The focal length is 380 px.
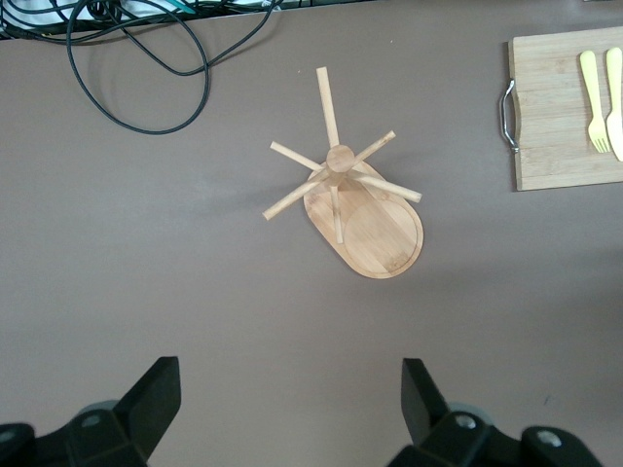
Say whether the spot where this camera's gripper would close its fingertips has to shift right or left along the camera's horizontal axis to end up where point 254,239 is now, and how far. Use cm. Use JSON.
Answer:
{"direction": "left", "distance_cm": 8.8}

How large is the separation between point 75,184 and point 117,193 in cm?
7.1

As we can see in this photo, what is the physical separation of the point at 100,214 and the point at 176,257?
0.14 metres

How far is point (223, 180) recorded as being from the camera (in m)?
0.62

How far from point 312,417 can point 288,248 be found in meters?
0.29

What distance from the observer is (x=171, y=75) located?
0.61m

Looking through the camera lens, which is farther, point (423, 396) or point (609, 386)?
point (609, 386)

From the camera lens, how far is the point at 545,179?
597 millimetres

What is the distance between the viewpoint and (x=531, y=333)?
0.63 metres

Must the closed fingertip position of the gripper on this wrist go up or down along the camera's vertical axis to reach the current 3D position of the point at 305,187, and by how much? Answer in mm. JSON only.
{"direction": "up", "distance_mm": 112}

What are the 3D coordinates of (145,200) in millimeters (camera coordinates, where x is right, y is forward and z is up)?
(-278, 619, 61)

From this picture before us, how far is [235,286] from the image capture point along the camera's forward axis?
627mm

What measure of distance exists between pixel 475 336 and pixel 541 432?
58.2 cm

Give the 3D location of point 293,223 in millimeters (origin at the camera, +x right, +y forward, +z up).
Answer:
(-35, 620, 24)

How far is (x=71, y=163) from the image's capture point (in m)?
0.62

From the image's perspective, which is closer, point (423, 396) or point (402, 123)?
point (423, 396)

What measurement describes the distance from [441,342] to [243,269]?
1.156 ft

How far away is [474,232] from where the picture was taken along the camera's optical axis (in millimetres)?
619

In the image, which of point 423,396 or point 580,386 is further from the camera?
point 580,386

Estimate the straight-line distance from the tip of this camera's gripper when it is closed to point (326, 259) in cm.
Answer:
46.1

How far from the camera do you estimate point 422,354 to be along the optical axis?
63.3 cm

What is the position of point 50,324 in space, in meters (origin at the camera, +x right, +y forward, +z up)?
(-0.447, 0.632, -0.147)

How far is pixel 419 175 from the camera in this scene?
0.61m

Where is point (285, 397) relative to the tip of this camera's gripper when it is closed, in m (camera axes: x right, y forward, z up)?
(-0.039, 0.475, -0.209)

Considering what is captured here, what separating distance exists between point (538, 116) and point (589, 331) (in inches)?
14.48
